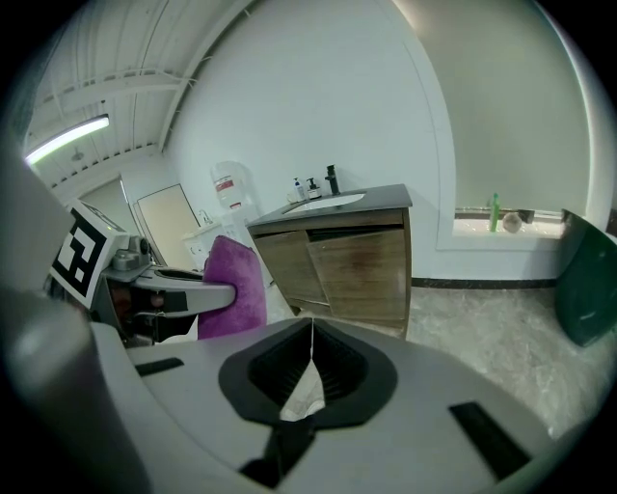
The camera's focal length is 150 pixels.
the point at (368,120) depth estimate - 63.4 centimeters
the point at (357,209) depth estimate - 46.8 centimeters
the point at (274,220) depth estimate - 70.3 centimeters
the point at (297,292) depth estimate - 91.9 centimeters
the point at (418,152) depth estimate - 59.6 centimeters
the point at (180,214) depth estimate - 239.7 centimeters
